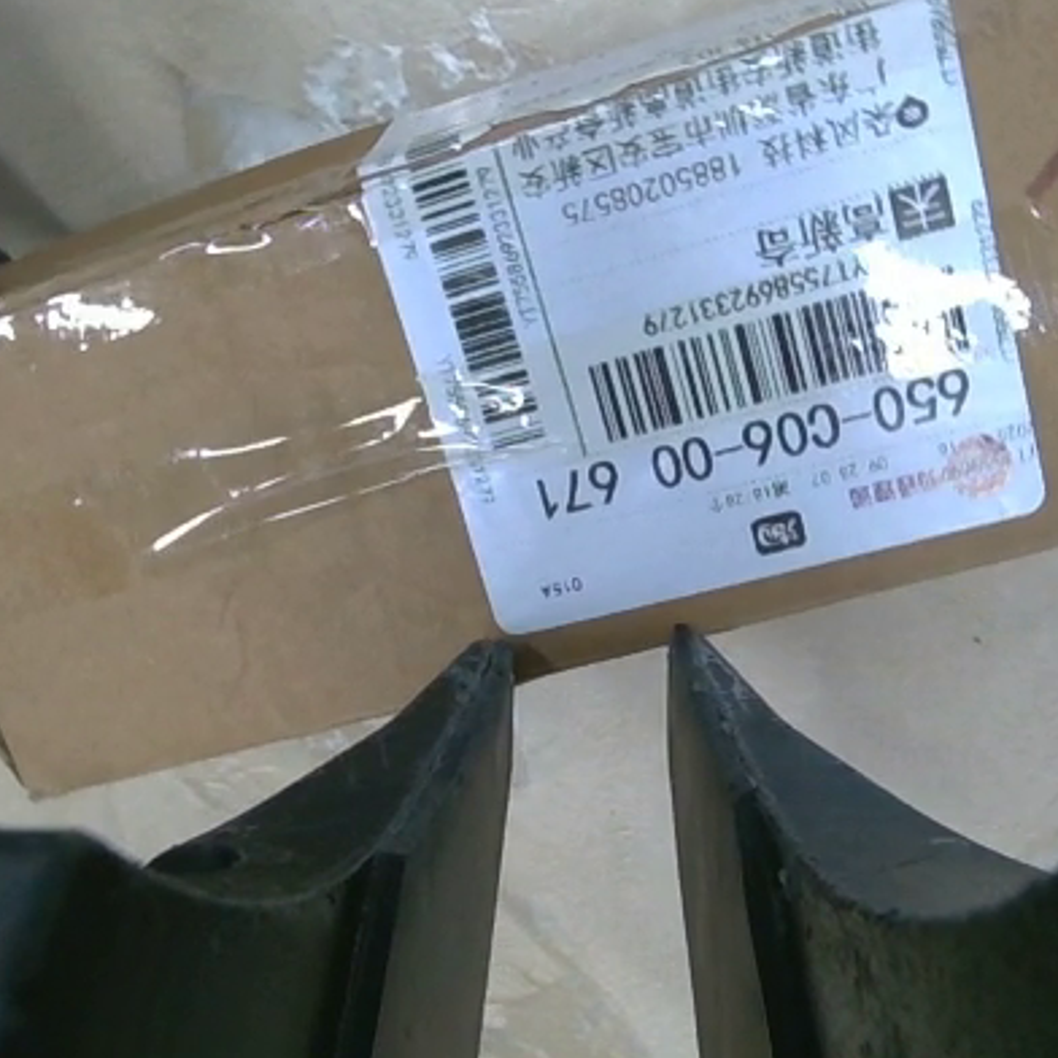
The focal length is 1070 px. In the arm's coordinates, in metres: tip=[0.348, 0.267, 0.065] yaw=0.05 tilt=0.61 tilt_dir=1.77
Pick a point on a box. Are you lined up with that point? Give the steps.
Box: pixel (179, 465)
Where the gripper would land if lowered straight down: (578, 657)
Offset right in the picture ≈ -0.055 m
Offset up in the picture ≈ 0.027 m
Picture right, in the arm's axes = (cos(yaw), sin(yaw)) = (cos(0.05), sin(0.05)) = (0.999, 0.050)
Picture up, in the arm's axes = (-sin(yaw), cos(yaw)) = (-0.050, 0.999)
Move = offset right * picture right + offset up * picture up = -0.055 * (0.999, 0.050) + 0.027 * (-0.050, 0.999) = (-0.056, 0.024) m
Target = tip + move = (0.348, 0.267) + (-0.056, 0.024) = (0.292, 0.291) m
Distance to move = sqrt((-0.056)^2 + 0.024^2) = 0.061 m
Lined up (within 0.02 m)? 0.061 >= 0.02, so no
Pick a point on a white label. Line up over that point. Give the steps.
White label: pixel (708, 309)
Where the gripper would land if lowered straight down: (578, 657)
Offset right in the picture ≈ 0.016 m
Offset up in the picture ≈ 0.048 m
Picture right, in the arm's axes = (cos(yaw), sin(yaw)) = (cos(0.05), sin(0.05)) = (0.999, 0.050)
Picture up, in the arm's axes = (-sin(yaw), cos(yaw)) = (-0.050, 0.999)
Move = offset right * picture right + offset up * picture up = 0.016 * (0.999, 0.050) + 0.048 * (-0.050, 0.999) = (0.014, 0.049) m
Target = tip + move = (0.348, 0.267) + (0.014, 0.049) = (0.362, 0.316) m
Distance to move = sqrt(0.014^2 + 0.049^2) = 0.051 m
Lined up already (within 0.02 m)? 0.051 >= 0.02, so no
